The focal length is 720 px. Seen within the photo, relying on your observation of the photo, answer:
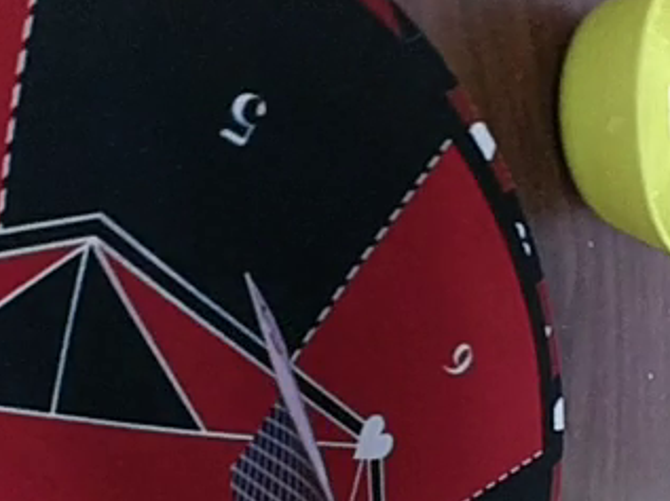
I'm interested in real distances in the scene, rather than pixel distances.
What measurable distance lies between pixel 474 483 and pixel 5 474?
6.81 inches

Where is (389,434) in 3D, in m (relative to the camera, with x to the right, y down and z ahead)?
(0.018, 0.059, 0.226)

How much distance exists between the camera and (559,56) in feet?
0.861

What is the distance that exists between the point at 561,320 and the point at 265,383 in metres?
0.144

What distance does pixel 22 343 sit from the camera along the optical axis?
151mm

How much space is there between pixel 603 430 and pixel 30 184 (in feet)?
0.916

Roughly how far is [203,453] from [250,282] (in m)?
0.047

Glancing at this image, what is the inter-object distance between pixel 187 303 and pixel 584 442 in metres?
0.216

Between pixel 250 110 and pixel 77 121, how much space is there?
1.80 inches

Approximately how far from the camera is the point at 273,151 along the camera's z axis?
0.187 metres

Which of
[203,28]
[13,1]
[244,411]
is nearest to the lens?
[13,1]

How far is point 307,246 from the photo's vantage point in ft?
0.647

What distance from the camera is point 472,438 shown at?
0.253 meters

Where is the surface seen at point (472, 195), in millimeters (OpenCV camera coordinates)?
(46, -19, 237)

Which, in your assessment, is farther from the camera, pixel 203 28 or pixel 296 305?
pixel 296 305

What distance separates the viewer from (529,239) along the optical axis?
259 millimetres

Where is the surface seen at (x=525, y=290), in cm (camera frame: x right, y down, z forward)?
(7.1, 1.5, 26.1)

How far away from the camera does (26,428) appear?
0.153 metres

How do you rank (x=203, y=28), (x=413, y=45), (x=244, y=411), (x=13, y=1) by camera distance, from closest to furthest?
(x=13, y=1) → (x=203, y=28) → (x=244, y=411) → (x=413, y=45)

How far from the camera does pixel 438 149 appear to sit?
22.4 cm

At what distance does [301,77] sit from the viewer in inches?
7.46

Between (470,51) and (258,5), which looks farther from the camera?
(470,51)
